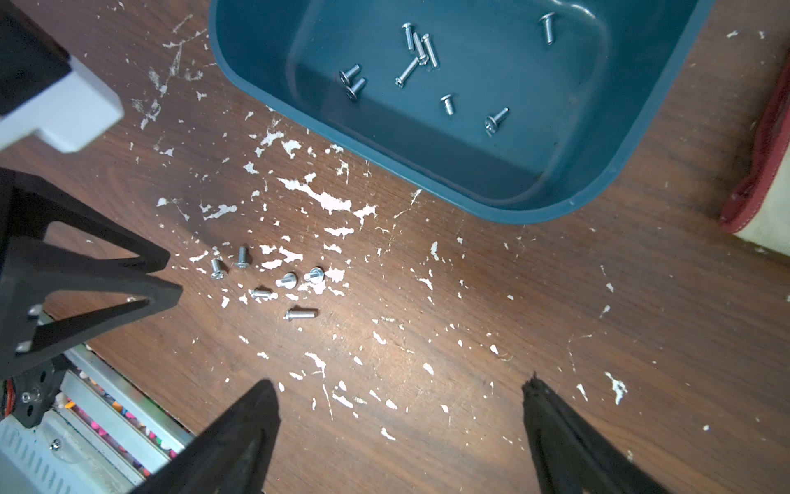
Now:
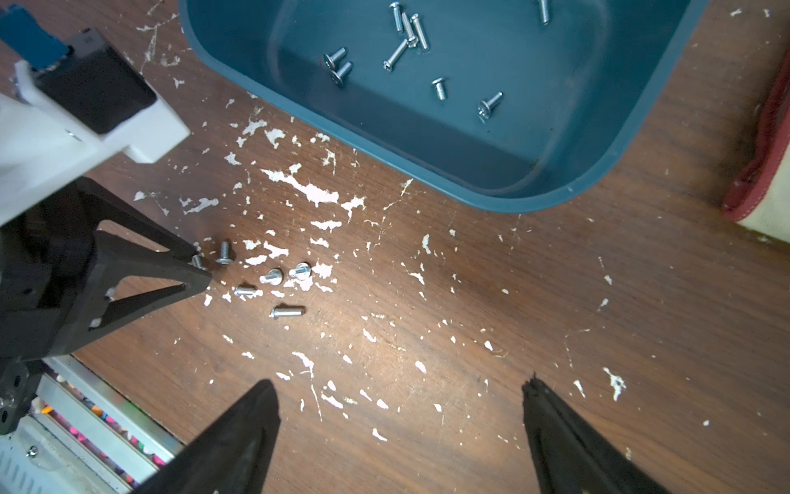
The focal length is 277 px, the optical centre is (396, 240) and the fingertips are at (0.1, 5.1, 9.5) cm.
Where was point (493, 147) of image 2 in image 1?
[499, 160]
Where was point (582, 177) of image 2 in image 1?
[583, 190]
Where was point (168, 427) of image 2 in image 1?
[185, 424]
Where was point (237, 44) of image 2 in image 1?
[257, 60]
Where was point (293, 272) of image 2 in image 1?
[307, 276]
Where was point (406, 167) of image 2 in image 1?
[414, 178]
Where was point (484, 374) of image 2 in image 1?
[490, 377]
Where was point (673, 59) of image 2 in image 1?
[671, 78]
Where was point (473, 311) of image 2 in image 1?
[479, 316]
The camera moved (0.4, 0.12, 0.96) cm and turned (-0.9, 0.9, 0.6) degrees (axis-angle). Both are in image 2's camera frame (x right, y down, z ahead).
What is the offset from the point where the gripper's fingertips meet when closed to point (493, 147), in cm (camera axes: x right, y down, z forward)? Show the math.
Match in image 1: (499, 160)
Lens distortion: small
Without the rotation = (499, 160) rotated by (0.9, -0.9, -0.6) degrees = (494, 155)
Shift in y = 155 - 147 = 8 px, too small to triangulate
Depth by eye ≈ 18.2 cm
Right of the camera ≈ 6.4 cm
Down from the camera ≈ -5.6 cm
From the fingertips = (right, down, depth) - fingertips = (6.4, -5.6, 18.2) - (0.1, 5.1, 9.5) = (6.3, -10.7, 8.7) cm
Would the fingertips close on that exact spot? no
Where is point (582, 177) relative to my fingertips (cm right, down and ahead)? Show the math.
Match in image 1: (583, 190)
Lens distortion: small
Without the rotation = (583, 190) rotated by (0.9, -0.9, -0.6) degrees = (577, 184)
Shift in y = 184 - 177 = 7 px, too small to triangulate
Depth by eye ≈ 11.3 cm
Right of the camera ≈ 7.6 cm
Down from the camera ≈ -2.4 cm
From the fingertips = (right, down, depth) - fingertips = (7.6, -2.4, 11.3) - (0.1, 5.1, 9.5) = (7.5, -7.5, 1.8) cm
Would the fingertips close on that exact spot? no
